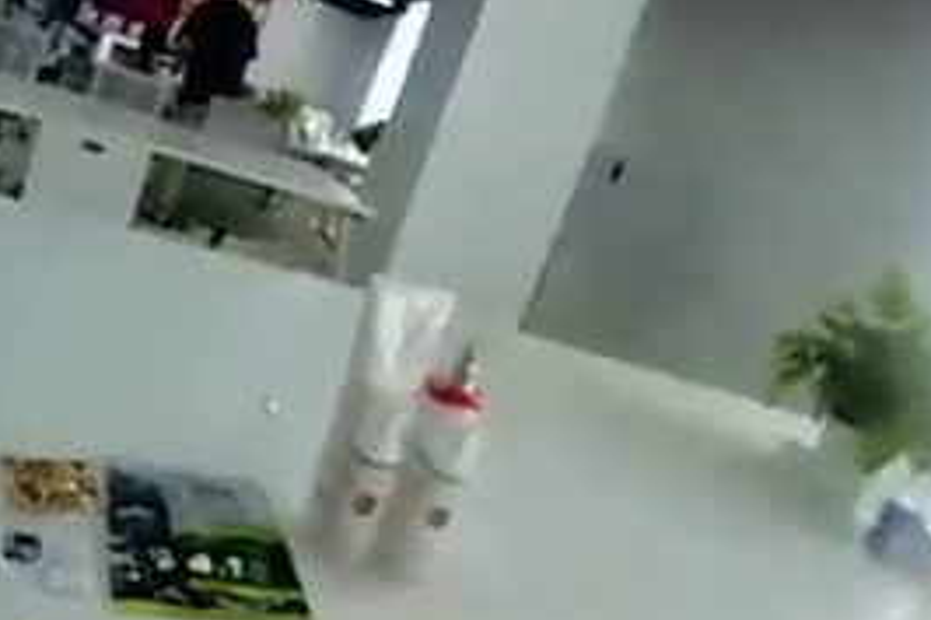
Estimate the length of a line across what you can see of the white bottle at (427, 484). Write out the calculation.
Real span ≈ 16.3 cm
Opposite edges: (399, 576), (470, 349)
Span in the image = √((470 - 399)² + (576 - 349)²) = 238 px
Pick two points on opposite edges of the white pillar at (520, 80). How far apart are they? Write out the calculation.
Real span ≈ 83.4 cm
Opposite edges: (421, 41), (603, 113)
Span in the image = √((603 - 421)² + (113 - 41)²) = 196 px
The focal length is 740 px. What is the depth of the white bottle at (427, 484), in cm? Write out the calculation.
Depth = focal length · real span / span in the image = 740 · 16.3 / 238 = 50.7 cm
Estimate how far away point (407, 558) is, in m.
0.486
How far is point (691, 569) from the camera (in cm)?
66.0
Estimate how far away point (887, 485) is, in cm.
96.7
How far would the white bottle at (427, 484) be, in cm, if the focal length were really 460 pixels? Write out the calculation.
Depth = focal length · real span / span in the image = 460 · 16.3 / 238 = 31.5 cm
